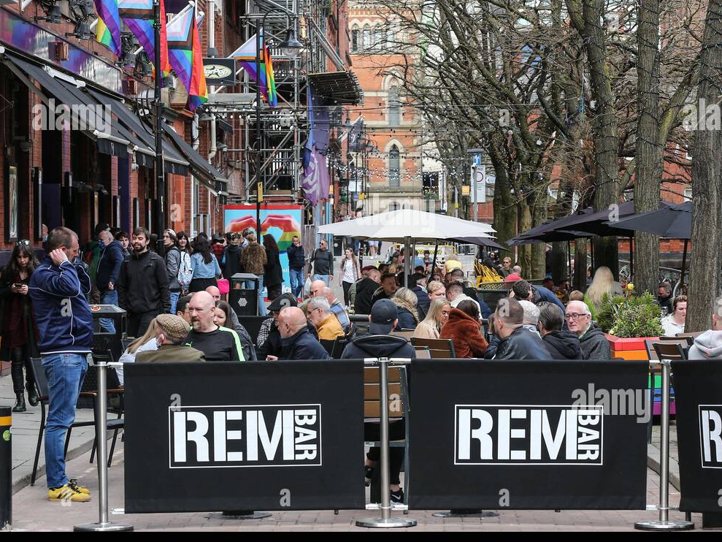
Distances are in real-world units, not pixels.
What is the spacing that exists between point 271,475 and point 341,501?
47 centimetres

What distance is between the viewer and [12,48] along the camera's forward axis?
710 inches

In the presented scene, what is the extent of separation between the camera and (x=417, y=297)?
19135mm

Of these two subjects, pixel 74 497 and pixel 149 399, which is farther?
pixel 74 497

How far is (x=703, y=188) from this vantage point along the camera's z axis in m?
13.8

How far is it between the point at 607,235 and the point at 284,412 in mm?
16375

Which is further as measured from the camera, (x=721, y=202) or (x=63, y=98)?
(x=63, y=98)

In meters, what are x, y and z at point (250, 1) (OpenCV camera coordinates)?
(-4.31, -10.44, 49.17)

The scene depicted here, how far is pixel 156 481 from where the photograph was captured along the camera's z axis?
8037mm

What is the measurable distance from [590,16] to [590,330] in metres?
11.0

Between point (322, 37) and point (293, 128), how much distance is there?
1920cm

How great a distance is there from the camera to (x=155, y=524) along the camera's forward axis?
858 centimetres

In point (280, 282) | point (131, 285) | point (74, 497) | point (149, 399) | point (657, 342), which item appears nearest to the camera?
point (149, 399)

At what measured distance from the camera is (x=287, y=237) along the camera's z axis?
35.1 m

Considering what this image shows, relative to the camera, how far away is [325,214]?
79.5m

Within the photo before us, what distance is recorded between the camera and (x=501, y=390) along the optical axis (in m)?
8.02

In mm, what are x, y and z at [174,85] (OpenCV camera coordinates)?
(-4596, -4572, 31371)

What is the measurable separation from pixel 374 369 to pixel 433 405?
21.2 inches

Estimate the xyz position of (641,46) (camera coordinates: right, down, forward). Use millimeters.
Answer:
(4193, -3358, 18802)

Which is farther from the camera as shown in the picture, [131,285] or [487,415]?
[131,285]

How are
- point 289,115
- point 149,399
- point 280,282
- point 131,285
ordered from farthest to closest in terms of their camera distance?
1. point 289,115
2. point 280,282
3. point 131,285
4. point 149,399

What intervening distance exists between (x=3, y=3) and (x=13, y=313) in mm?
3898
